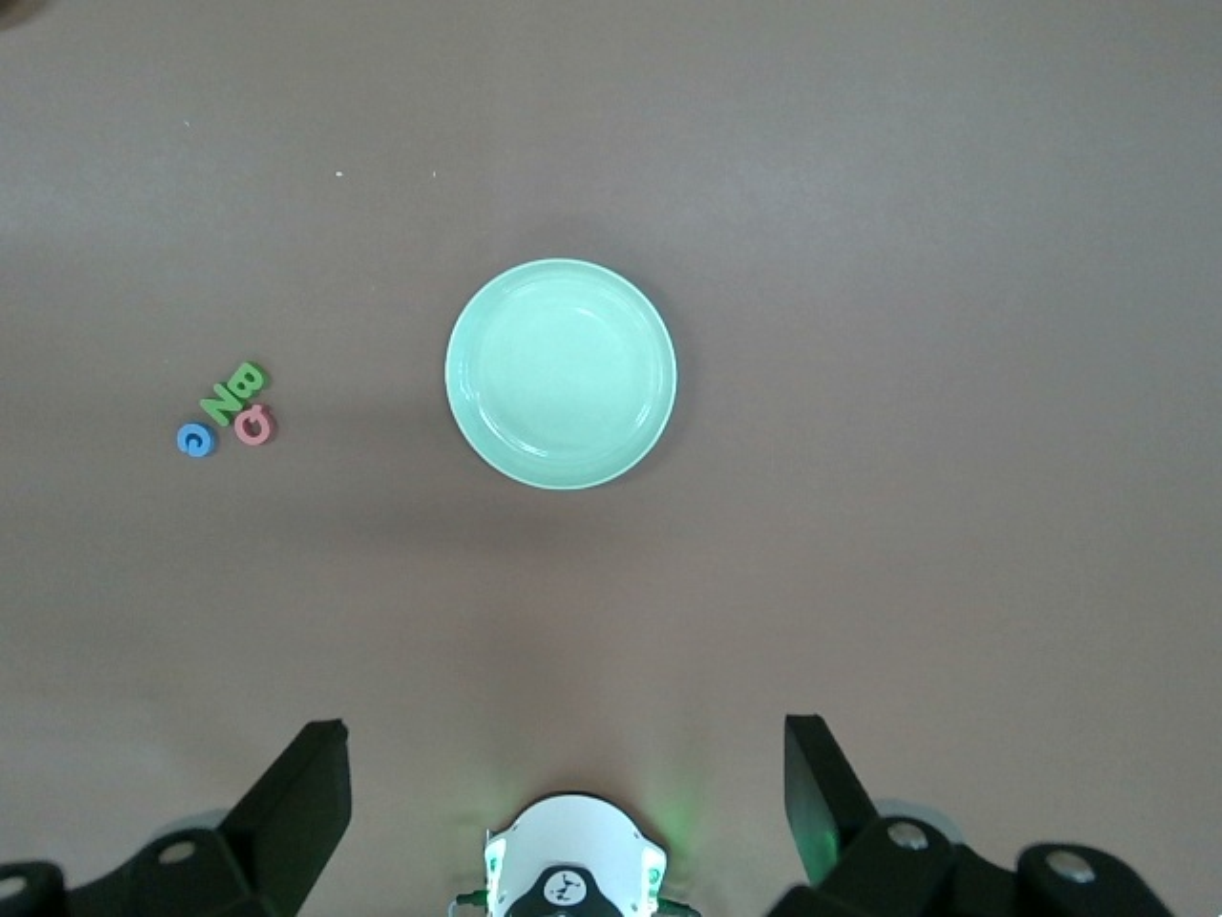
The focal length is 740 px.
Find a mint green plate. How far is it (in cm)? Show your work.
Position in the image: (562, 373)
Edges: (445, 374), (674, 374)
Span in the image = 674 - 445 = 229 px
Physical span ≈ 19.8 cm
Depth = focal length × physical span / span in the image = 740 × 19.8 / 229 = 64.0 cm
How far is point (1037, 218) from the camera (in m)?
0.611
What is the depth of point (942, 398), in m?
0.648
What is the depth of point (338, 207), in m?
0.632
